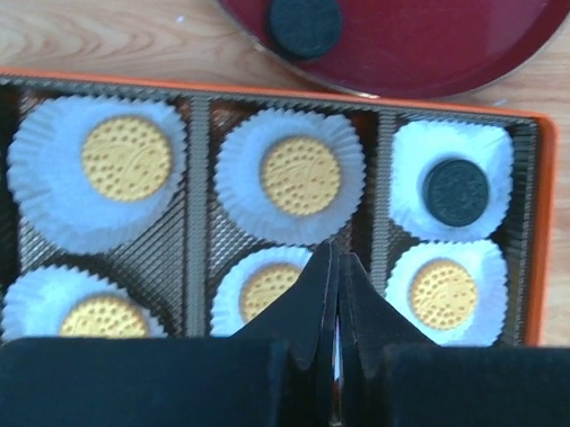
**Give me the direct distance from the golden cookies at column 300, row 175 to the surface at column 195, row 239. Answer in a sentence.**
My estimate is 7.1 cm.

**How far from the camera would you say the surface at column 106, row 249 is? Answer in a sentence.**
The camera is 28.3 cm from the surface at column 106, row 249.

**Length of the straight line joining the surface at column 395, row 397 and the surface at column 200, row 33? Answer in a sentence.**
It comes to 29.6 cm.

